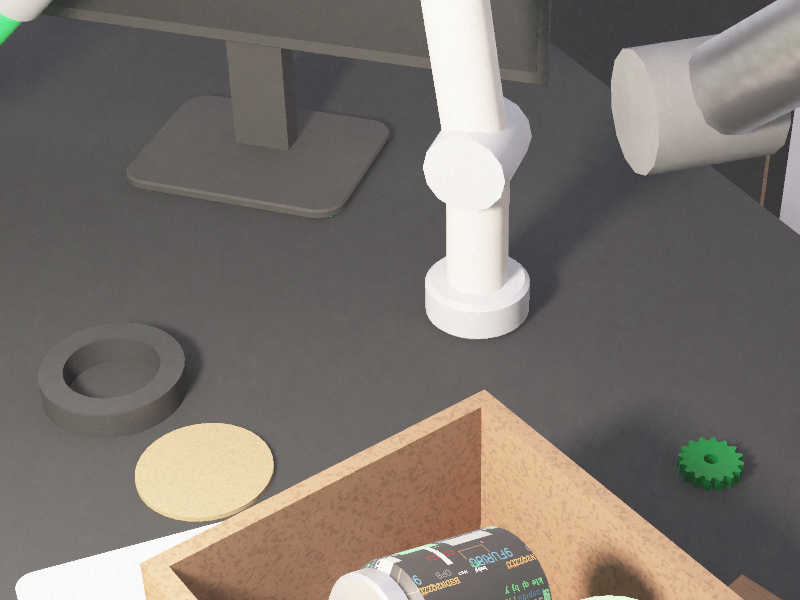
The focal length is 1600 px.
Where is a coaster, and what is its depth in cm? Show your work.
Pixel: (204, 472)
Edges: (135, 480), (273, 463)
Size in pixels = √((273 - 135)² + (480 - 463)²) = 139 px
Physical size ≈ 10.1 cm
Depth = focal length · physical size / size in pixels = 1600 · 10.1 / 139 = 116.3 cm
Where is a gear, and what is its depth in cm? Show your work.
Pixel: (710, 464)
Edges: (678, 462), (743, 467)
Size in pixels = √((743 - 678)² + (467 - 462)²) = 65 px
Physical size ≈ 4.7 cm
Depth = focal length · physical size / size in pixels = 1600 · 4.7 / 65 = 115.7 cm
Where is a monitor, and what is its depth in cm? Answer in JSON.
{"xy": [264, 117], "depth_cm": 151.4}
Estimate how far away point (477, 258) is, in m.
1.271
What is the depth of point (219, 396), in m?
1.252
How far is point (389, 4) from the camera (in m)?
1.386
